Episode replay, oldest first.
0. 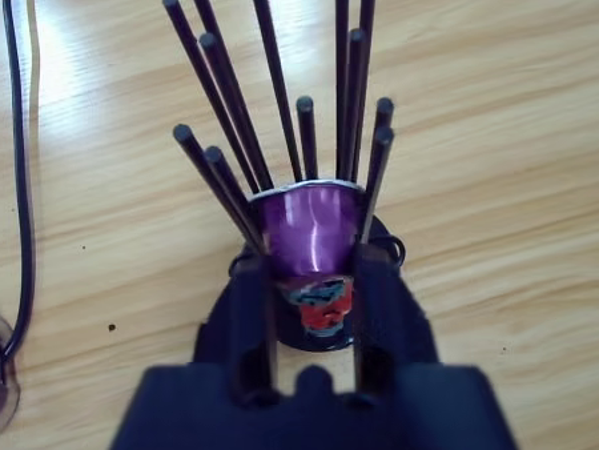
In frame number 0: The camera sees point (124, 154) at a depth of 31.8 cm.
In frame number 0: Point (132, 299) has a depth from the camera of 27.7 cm.
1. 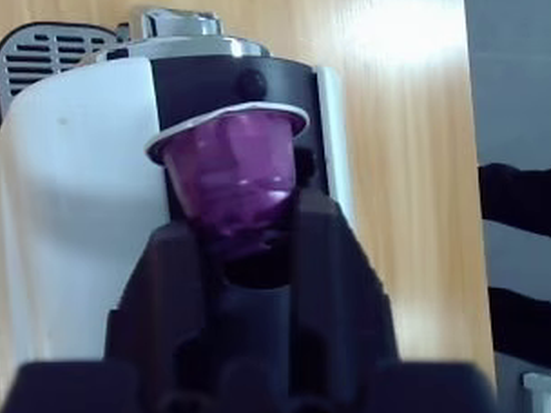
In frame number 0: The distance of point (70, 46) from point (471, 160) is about 34.1 cm.
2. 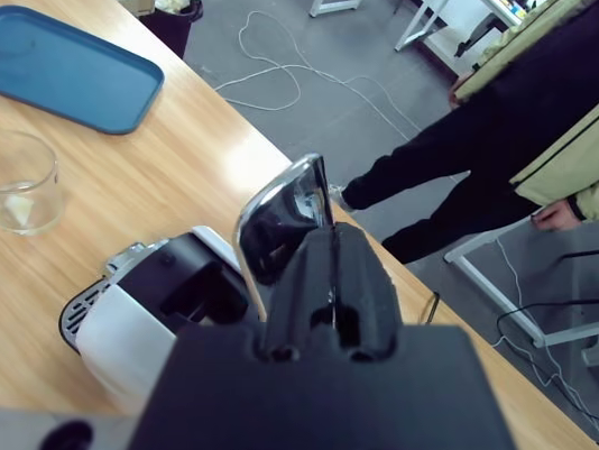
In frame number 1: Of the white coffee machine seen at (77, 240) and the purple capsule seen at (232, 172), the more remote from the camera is the white coffee machine.
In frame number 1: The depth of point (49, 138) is 13.0 cm.
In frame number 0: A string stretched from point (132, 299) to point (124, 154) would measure 11.5 cm.
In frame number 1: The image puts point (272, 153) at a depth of 10.9 cm.
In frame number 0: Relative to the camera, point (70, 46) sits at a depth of 35.7 cm.
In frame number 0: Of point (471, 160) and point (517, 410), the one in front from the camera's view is point (517, 410).
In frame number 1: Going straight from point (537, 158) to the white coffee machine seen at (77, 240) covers 186.4 cm.
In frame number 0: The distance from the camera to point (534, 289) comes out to 26.2 cm.
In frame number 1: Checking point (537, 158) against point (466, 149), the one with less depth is point (466, 149).
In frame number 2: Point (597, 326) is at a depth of 150.4 cm.
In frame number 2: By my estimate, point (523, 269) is 205.1 cm from the camera.
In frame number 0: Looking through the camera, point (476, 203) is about 28.6 cm away.
